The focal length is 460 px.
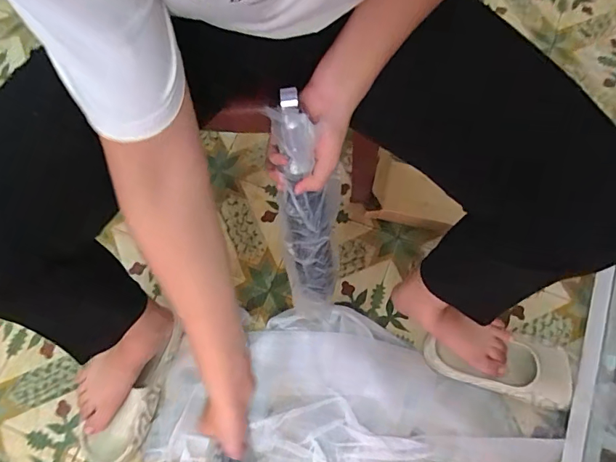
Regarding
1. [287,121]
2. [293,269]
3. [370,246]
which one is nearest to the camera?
[287,121]

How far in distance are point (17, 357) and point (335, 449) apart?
23.22 inches

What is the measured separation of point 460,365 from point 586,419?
197 millimetres

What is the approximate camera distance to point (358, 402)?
2.682 feet

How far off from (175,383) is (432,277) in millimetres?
481

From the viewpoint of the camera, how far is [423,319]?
2.634 feet

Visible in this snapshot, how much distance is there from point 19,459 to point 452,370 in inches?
29.81

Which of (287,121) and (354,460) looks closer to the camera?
(287,121)

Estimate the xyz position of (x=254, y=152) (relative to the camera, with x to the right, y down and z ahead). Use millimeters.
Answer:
(-115, -167, 988)

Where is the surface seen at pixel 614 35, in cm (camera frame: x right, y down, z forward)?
(72.3, -46.3, 113.9)

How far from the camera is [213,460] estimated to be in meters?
0.733

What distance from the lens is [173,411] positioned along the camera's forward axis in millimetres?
797

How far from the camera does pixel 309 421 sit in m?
0.804

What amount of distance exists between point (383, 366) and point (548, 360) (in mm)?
271

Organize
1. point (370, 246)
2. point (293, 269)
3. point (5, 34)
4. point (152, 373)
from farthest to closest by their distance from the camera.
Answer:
1. point (5, 34)
2. point (370, 246)
3. point (152, 373)
4. point (293, 269)

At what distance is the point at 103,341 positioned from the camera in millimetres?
604

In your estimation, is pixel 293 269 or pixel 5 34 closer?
pixel 293 269

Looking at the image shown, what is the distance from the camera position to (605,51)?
1.134 meters

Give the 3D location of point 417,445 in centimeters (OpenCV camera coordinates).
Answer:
(18.1, 35.7, 78.3)

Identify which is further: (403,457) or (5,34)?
(5,34)

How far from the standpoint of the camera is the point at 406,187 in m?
0.880

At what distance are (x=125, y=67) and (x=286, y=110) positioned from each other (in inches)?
7.66

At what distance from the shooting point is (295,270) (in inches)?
25.60
